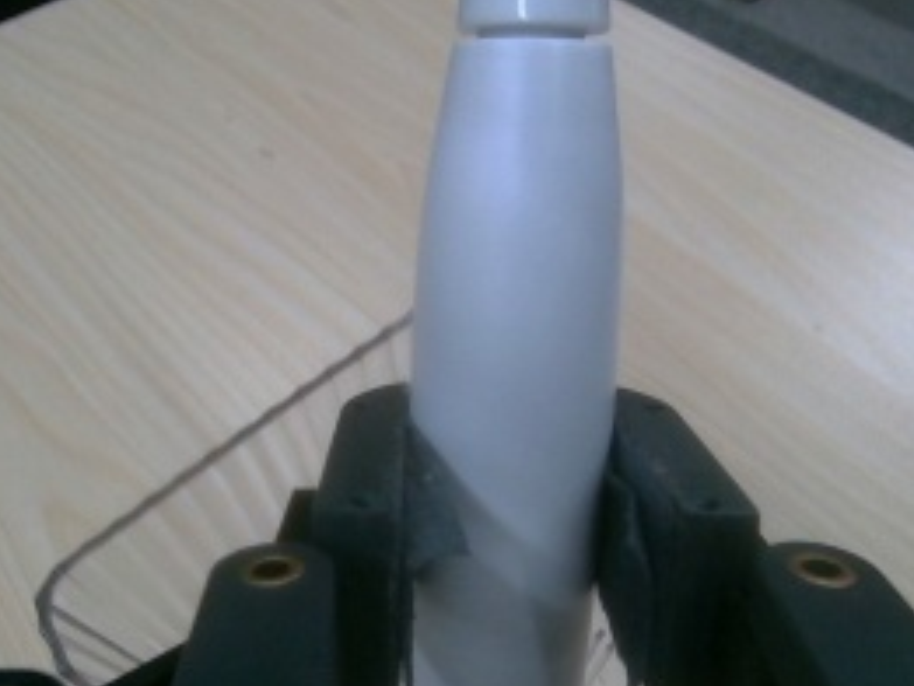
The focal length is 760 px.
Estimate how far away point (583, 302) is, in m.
0.083
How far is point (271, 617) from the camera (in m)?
0.063
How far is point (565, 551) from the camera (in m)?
0.089
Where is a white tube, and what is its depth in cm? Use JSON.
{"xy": [520, 225], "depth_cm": 8.0}
